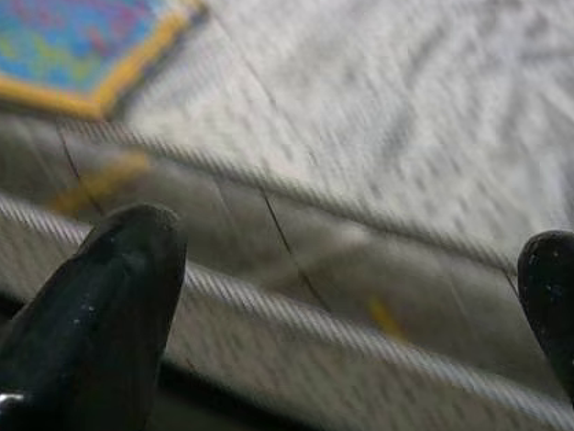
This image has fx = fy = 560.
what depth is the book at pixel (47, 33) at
0.40 meters

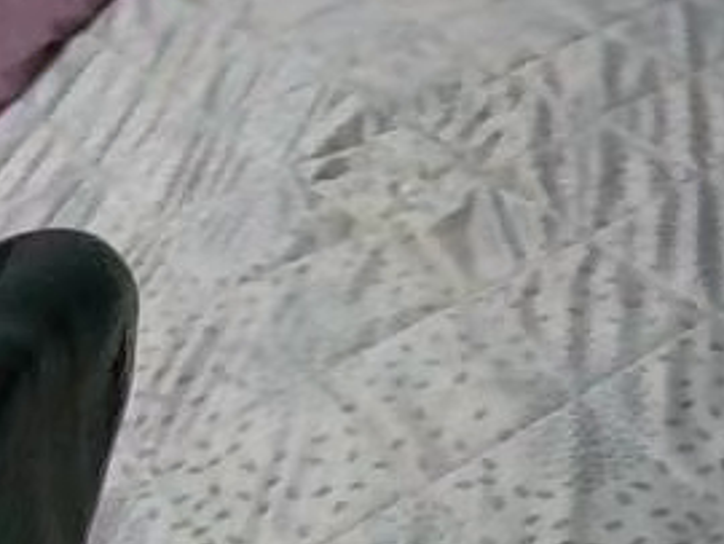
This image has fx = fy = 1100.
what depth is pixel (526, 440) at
0.52 meters

